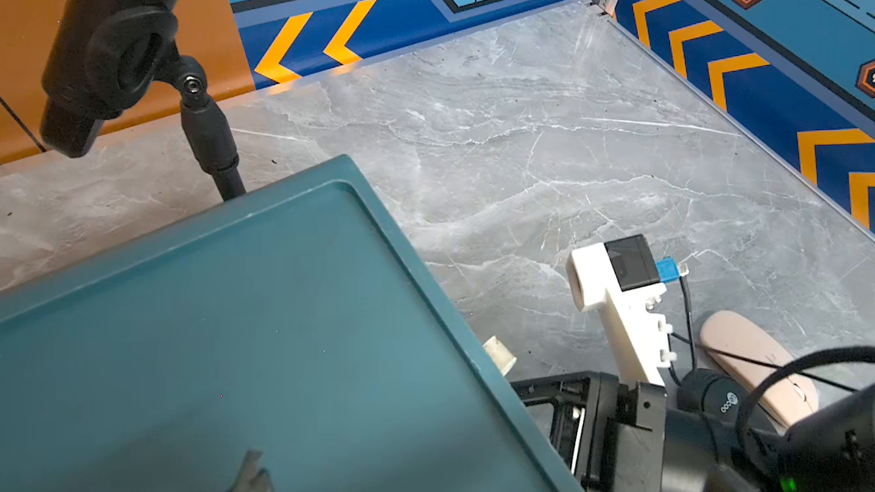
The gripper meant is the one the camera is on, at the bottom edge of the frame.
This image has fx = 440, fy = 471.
How much left-right adjustment before the fingers are lined up with the microphone in centimeters?
=> 17.0 left
Give the depth of the microphone relative to the camera. Use centimeters. Number only.
=> 19.5
Tell me the up/down offset of the microphone relative to the end effector's line of sight in the wrist image. Use centimeters.
=> 7.2 up
